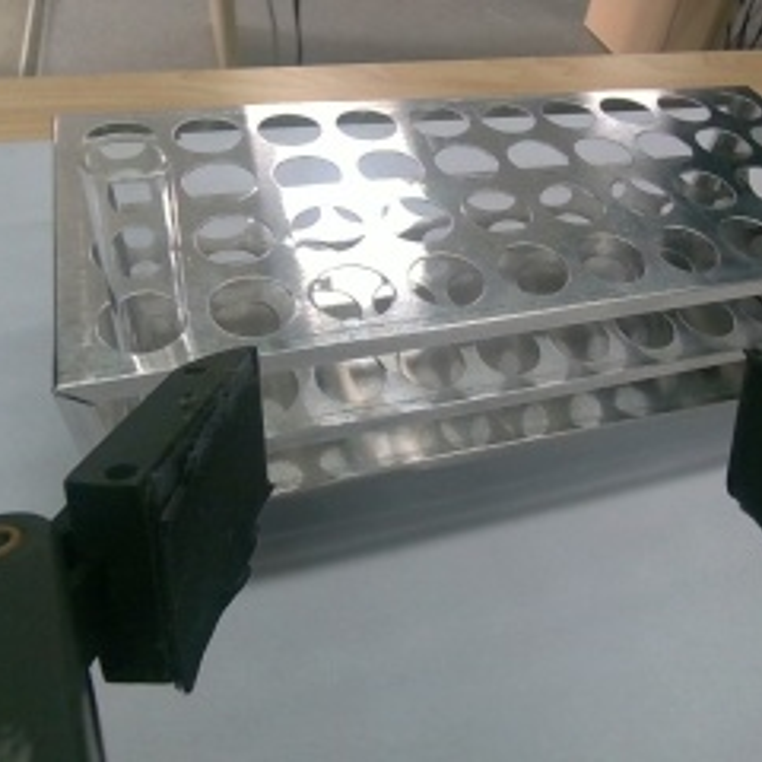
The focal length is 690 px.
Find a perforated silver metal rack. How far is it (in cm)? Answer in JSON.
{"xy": [500, 268], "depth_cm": 17.5}
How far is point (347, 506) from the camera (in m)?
0.21
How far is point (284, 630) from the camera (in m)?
0.18
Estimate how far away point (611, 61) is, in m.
0.48
